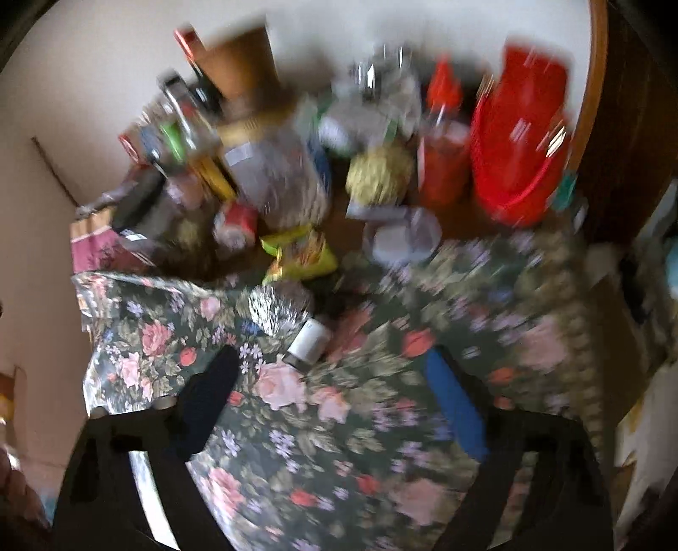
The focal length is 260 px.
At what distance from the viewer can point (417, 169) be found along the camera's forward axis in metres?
0.278

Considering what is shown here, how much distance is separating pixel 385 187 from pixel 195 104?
10.73 inches

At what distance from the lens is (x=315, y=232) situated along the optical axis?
0.297 meters

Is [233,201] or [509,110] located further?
[233,201]

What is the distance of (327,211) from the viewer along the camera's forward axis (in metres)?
0.315

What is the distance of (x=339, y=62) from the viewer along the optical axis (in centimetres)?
36.5

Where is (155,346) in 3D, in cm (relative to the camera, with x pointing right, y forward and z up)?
(-24.4, 29.6, -9.1)

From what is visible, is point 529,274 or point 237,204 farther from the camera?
point 237,204

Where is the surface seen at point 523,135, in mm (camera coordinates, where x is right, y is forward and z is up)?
(165, 153, 125)

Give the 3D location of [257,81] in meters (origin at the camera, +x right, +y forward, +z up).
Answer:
(-0.066, 0.179, 0.180)

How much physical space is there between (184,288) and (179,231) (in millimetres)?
75

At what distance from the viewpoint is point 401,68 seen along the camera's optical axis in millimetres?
334

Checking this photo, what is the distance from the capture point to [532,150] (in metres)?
0.154

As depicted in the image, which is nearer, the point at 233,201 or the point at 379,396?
the point at 379,396

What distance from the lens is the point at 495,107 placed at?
6.35 inches

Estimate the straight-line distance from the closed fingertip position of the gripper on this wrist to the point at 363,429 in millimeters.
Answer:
112

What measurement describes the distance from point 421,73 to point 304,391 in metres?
0.348

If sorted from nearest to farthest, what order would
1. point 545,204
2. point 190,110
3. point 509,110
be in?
point 509,110 → point 545,204 → point 190,110

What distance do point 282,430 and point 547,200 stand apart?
0.345 m

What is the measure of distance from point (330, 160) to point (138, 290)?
1.067ft

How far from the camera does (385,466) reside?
17.2cm

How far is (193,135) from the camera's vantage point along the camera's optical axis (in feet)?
0.929

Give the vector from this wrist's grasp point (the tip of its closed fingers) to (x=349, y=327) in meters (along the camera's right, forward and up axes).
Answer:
(0.016, 0.112, -0.007)

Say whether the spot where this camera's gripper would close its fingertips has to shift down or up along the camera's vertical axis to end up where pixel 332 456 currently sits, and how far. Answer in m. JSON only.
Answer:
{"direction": "down", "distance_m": 0.113}

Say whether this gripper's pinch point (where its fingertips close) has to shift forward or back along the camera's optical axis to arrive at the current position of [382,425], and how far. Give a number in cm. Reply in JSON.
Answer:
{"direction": "forward", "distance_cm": 6.1}

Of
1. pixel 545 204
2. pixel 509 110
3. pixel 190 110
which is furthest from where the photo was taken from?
pixel 190 110

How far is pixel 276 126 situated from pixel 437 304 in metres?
0.226
